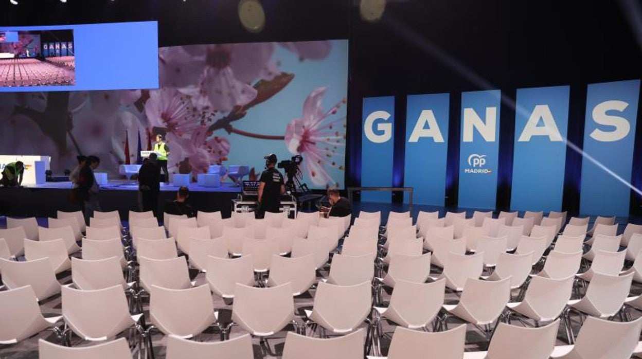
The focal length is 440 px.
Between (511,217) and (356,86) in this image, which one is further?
(356,86)

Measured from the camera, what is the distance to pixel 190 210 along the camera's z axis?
721 centimetres

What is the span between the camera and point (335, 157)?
1382 centimetres

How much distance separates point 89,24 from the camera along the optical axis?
45.1ft

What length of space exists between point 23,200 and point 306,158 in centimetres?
754

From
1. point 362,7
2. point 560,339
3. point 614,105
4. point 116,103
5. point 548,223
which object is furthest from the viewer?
point 116,103

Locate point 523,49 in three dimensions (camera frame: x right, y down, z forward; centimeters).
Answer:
(515, -331, 1120)

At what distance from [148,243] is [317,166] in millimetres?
9362

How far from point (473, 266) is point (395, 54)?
9.30 metres

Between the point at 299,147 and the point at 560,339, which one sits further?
the point at 299,147

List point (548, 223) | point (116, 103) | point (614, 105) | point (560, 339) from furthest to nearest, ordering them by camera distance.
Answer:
point (116, 103) → point (614, 105) → point (548, 223) → point (560, 339)

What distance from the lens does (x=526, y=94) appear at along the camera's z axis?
11320mm

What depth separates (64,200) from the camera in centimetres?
999

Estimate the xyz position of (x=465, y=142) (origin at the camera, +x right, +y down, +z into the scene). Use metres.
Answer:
(3.96, -1.01, 12.09)

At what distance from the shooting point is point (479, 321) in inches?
140

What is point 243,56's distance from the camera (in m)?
14.1

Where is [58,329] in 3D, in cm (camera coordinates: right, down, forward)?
(-189, 108, 318)

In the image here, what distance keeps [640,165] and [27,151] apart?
1855 centimetres

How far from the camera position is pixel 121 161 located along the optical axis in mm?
15211

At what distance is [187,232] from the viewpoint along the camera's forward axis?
5.53 metres

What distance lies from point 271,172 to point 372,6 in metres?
7.46

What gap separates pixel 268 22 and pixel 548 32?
8000mm
